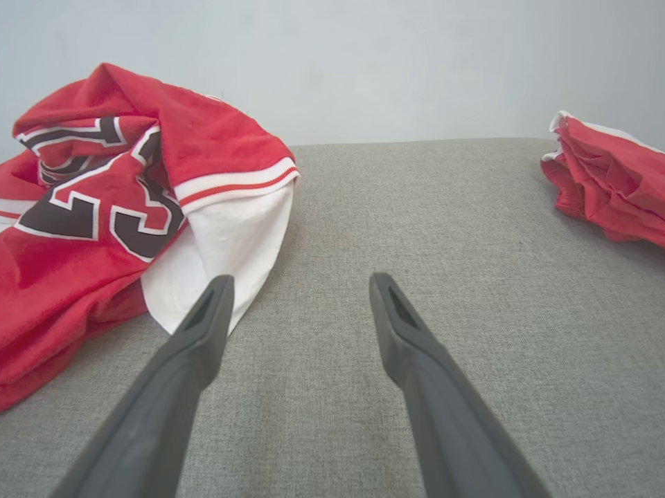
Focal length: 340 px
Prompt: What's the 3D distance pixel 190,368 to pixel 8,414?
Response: ~175 mm.

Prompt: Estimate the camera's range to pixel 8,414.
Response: ~159 mm.

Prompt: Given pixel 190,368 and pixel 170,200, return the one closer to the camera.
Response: Pixel 190,368.

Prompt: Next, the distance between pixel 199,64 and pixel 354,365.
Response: ~540 mm.

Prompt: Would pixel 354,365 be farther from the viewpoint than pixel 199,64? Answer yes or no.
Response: No.

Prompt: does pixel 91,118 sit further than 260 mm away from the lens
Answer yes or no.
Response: No.

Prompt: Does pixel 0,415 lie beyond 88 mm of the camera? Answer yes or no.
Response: Yes.

